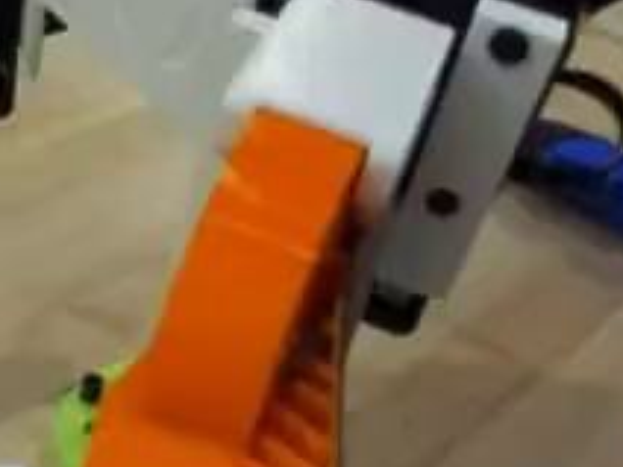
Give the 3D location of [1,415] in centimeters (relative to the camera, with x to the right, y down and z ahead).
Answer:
(-12.2, 7.2, 41.0)

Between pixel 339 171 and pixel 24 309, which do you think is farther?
pixel 24 309

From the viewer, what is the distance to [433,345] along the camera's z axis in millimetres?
489

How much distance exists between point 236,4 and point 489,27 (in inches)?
2.86

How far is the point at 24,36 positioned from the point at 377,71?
0.605 feet

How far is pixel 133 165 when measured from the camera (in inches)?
23.69

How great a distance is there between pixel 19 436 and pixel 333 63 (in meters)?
0.27

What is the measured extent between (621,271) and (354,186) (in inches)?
17.06

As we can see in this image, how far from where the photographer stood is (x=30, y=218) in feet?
1.77

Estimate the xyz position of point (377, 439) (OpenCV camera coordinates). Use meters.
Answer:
(0.026, 0.083, 0.428)

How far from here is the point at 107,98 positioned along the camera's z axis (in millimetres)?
674

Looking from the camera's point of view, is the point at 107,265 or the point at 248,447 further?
the point at 107,265

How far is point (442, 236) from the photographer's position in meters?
0.23

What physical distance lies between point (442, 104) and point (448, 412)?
0.832 ft

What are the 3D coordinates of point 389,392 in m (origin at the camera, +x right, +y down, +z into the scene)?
(0.033, 0.068, 0.455)

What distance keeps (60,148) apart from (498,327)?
0.880 ft

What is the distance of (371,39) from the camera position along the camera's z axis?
7.47 inches

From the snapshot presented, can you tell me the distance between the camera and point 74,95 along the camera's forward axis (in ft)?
2.21

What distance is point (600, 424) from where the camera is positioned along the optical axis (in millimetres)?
456

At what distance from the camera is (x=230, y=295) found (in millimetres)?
134
